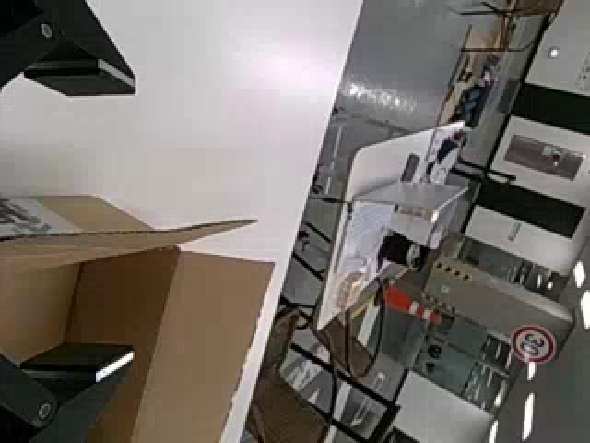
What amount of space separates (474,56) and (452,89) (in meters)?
0.576

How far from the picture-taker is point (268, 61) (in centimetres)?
45.8

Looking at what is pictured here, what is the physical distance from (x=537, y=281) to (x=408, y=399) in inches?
198.34

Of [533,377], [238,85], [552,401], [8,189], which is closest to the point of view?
[8,189]

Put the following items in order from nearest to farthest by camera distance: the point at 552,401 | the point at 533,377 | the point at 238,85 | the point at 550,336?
1. the point at 238,85
2. the point at 550,336
3. the point at 552,401
4. the point at 533,377

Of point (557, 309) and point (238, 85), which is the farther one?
point (557, 309)

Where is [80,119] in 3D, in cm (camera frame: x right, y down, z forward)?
(-16.7, -8.0, 31.9)

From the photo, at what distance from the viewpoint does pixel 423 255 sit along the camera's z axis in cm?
158.2

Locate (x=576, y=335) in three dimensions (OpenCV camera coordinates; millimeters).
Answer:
(4816, 1948, 6523)

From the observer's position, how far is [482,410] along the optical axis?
1143.9 centimetres

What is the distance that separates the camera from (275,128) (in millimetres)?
512

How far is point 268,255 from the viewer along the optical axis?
609 millimetres

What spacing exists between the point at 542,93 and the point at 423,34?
7520 millimetres

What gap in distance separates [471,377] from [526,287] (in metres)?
3.500

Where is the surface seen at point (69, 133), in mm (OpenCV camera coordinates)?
(-174, -68, 316)

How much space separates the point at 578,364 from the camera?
5.740 meters

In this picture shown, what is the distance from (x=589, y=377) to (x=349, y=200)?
19.328 feet

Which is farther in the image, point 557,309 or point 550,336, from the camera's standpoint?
point 557,309

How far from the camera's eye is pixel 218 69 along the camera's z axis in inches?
16.06

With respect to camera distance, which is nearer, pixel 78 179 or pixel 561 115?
pixel 78 179

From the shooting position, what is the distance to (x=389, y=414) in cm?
212.6

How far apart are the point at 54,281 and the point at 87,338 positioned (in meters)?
0.053

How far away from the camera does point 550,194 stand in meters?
9.123
